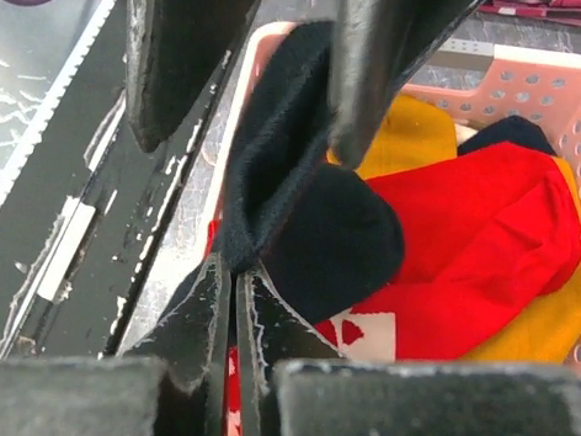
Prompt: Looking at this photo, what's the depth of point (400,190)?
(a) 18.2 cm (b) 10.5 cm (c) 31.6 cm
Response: c

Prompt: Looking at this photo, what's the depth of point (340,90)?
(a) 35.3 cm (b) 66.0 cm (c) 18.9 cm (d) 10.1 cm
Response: d

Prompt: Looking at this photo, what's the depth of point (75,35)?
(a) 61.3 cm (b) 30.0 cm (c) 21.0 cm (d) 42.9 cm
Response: d

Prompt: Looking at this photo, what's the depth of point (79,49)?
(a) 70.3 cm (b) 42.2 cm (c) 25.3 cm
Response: b

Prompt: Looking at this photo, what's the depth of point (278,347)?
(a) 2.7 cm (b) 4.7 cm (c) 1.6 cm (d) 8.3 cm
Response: d

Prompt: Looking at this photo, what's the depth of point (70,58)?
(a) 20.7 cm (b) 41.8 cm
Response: b

